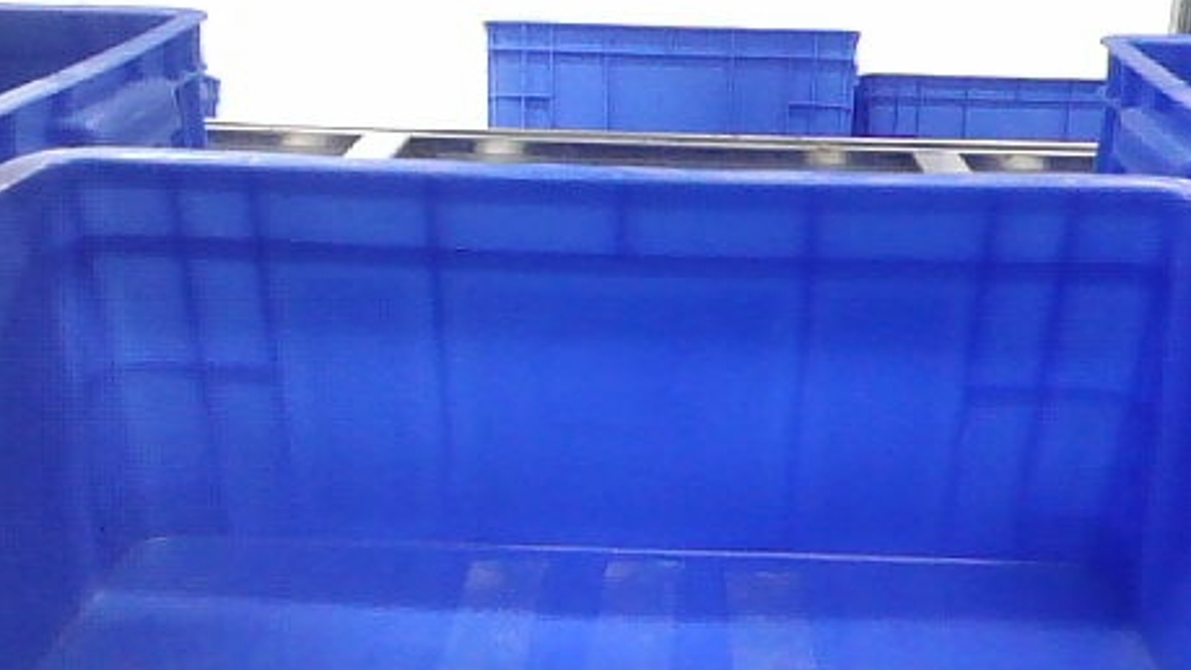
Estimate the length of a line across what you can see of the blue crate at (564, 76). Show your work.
True span ≈ 38.0 cm
Opposite edges: (492, 74), (855, 85)
Span in the image = √((855 - 492)² + (85 - 74)²) = 363 px
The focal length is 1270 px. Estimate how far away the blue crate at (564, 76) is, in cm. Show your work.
Distance = focal length × true span / span in the image = 1270 × 38.0 / 363 = 132.9 cm
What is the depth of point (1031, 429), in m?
0.50
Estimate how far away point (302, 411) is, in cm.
50.3
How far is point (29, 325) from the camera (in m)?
0.45
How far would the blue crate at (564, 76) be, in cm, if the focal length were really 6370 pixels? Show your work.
Distance = focal length × true span / span in the image = 6370 × 38.0 / 363 = 666.8 cm
